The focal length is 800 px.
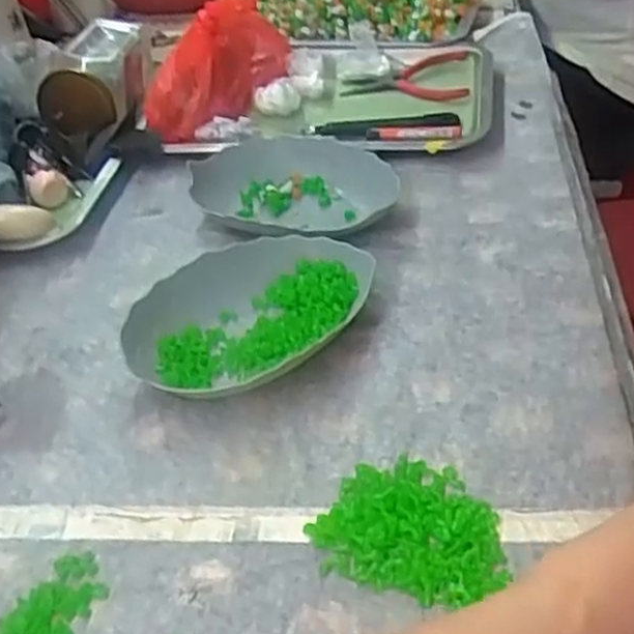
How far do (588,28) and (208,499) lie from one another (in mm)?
907

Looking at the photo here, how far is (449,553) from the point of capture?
1.240ft

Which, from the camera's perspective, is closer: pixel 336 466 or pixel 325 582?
pixel 325 582

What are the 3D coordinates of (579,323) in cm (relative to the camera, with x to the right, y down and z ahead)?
(16.2, 0.4, 49.6)

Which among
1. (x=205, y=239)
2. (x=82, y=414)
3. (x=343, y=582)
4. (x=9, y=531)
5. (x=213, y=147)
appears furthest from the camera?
(x=213, y=147)

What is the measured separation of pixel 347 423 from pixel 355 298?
9.6 centimetres

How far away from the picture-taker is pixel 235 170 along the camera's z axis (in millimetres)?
641

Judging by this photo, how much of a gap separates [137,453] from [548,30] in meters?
0.898

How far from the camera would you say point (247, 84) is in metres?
0.746

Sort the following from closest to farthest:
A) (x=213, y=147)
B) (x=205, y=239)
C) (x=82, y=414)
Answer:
(x=82, y=414)
(x=205, y=239)
(x=213, y=147)

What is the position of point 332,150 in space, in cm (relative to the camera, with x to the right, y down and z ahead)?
(1.2, -13.5, 64.8)

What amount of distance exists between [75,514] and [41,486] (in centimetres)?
3.1

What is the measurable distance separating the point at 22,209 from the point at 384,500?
0.362m

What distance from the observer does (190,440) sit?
0.457 meters

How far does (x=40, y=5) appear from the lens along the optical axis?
0.872 meters

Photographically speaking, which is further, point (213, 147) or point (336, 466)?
point (213, 147)

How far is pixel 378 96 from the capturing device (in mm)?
745

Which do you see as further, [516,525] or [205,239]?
[205,239]

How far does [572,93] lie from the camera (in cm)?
109.8

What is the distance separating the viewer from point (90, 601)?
0.383 meters

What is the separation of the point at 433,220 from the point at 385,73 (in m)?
0.240

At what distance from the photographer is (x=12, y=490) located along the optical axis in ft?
1.449

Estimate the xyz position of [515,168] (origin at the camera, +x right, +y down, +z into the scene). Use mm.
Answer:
(158, -118, 638)
